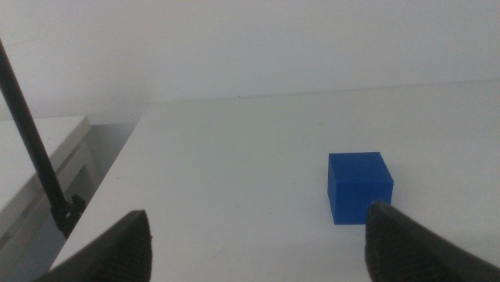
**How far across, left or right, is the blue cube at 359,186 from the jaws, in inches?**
It comes to 3.6 inches to the right.

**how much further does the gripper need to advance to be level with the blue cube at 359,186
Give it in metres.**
Looks like 0.172 metres.

